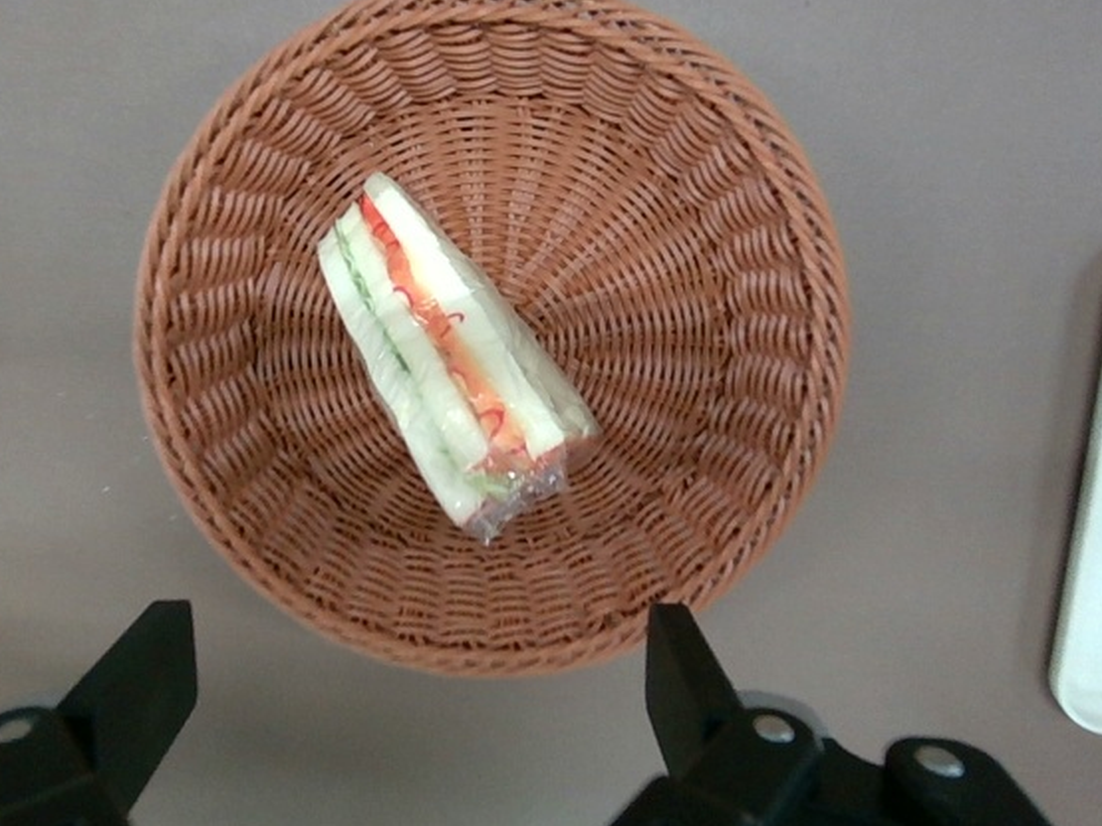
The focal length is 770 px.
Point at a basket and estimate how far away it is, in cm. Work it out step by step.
Pixel: (241, 477)
Opposite edges: (184, 502), (797, 149)
Span in the image = sqrt((797 - 184)**2 + (502 - 149)**2) = 707 px
Actual span ~ 29.0 cm
Distance from the camera = focal length * actual span / span in the image = 770 * 29.0 / 707 = 31.6 cm
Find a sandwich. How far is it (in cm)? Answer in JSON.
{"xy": [449, 358], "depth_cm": 26.8}
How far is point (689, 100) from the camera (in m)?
0.297
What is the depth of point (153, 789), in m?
0.432
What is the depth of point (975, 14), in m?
0.335
